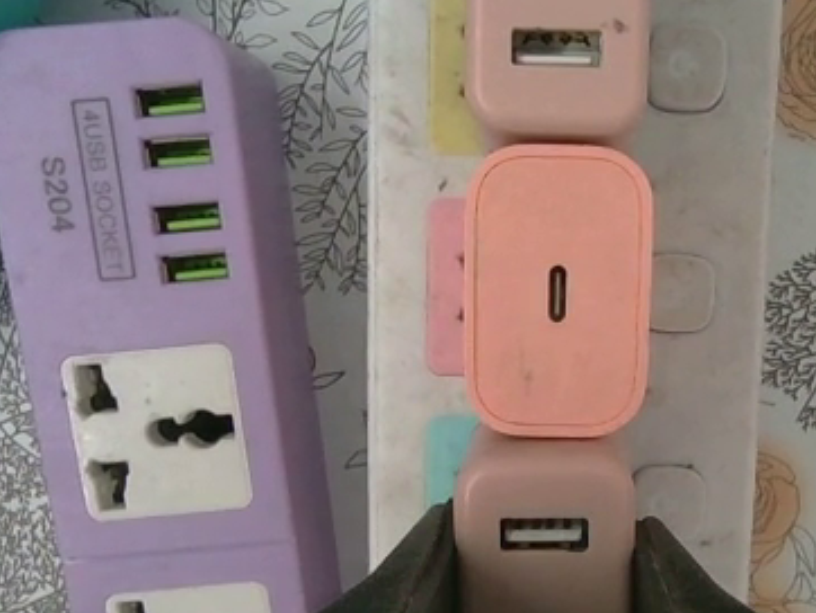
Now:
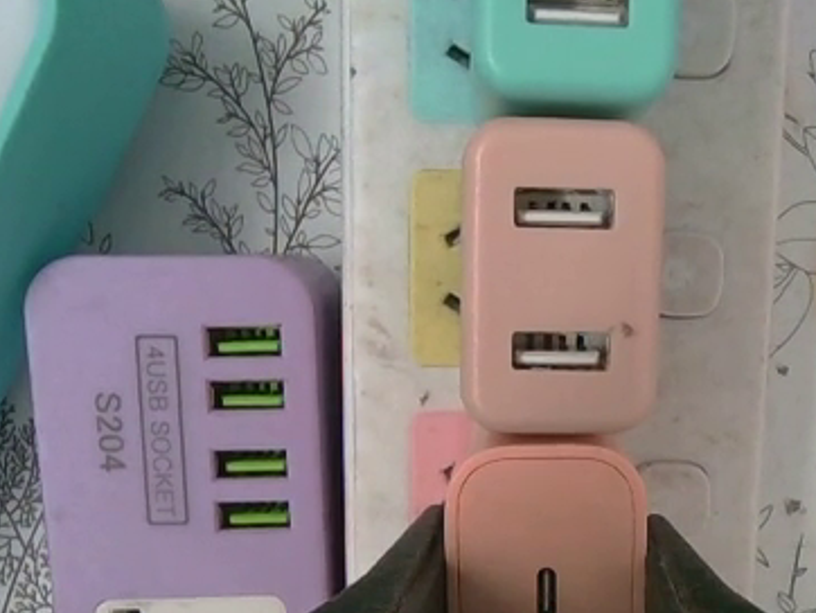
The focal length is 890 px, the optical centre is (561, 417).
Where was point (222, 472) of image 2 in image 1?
[162, 229]
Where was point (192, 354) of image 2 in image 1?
[124, 115]
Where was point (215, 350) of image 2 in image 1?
[146, 112]
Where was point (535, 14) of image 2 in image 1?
out of view
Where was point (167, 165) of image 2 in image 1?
out of view
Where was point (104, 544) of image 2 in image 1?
[58, 301]
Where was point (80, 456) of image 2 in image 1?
[31, 218]
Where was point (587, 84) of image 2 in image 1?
out of view
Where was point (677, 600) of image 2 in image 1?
on the gripper
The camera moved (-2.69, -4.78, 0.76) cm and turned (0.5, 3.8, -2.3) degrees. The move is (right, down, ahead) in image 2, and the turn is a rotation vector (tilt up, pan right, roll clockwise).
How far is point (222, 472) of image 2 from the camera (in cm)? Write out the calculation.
Match in image 1: (162, 229)
Lens distortion: small
Corrected for the turn = (162, 229) rotated by (-0.5, -3.8, 2.3) degrees = (98, 214)
Parallax in y = 214 - 472 = -258 px
Pixels from centre = 214 - 417 = -203 px
Depth = (focal length * move down - pixels from centre * move ahead) / parallax = (890 * (-4.78) - (-203) * 0.76) / (-258) = (-4254.2 - (-154.28)) / (-258) = -4099.92 / (-258) = 15.9 cm
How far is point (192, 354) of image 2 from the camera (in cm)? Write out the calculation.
Match in image 1: (124, 115)
Lens distortion: small
Corrected for the turn = (124, 115) rotated by (-0.5, -3.8, 2.3) degrees = (63, 94)
Parallax in y = 94 - 354 = -260 px
Pixels from centre = 94 - 417 = -323 px
Depth = (focal length * move down - pixels from centre * move ahead) / parallax = (890 * (-4.78) - (-323) * 0.76) / (-260) = (-4254.2 - (-245.48)) / (-260) = -4008.72 / (-260) = 15.4 cm
